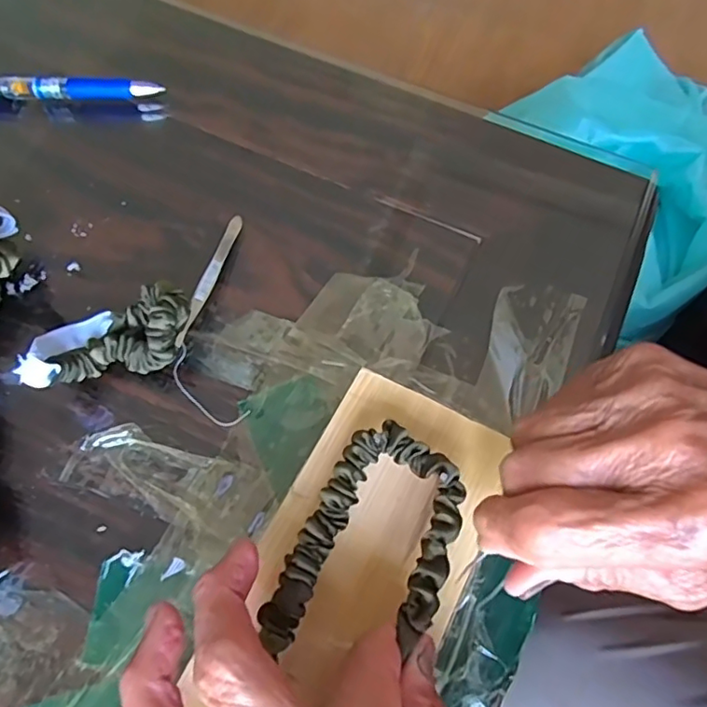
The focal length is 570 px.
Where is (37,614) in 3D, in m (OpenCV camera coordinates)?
(-0.129, 0.107, 0.235)

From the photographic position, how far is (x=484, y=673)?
232 mm

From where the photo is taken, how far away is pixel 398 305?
0.298m

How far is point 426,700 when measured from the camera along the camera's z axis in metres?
0.182

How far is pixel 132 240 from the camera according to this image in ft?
1.045

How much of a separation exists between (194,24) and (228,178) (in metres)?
0.130

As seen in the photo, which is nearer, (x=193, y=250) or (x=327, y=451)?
(x=327, y=451)

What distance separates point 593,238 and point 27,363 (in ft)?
0.960

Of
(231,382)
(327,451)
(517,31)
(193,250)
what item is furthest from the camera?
(517,31)

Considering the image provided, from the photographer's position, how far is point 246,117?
0.357 metres

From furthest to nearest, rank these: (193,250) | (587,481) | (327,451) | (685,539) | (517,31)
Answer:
(517,31) → (193,250) → (327,451) → (587,481) → (685,539)

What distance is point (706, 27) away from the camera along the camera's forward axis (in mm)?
1300

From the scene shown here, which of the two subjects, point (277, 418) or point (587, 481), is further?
point (277, 418)

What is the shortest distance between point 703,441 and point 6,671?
26.4cm

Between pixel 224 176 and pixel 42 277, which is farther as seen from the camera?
pixel 224 176

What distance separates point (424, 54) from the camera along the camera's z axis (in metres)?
1.389

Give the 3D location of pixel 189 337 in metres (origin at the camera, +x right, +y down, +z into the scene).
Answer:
(-0.083, -0.008, 0.290)

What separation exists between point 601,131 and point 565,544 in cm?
77.5

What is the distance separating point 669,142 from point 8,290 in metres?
0.827

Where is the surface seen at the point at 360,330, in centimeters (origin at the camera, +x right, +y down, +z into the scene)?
(0.4, -1.2, 29.3)

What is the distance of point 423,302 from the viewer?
0.300m

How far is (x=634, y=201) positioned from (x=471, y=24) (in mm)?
1215

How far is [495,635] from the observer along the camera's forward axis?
0.238 m
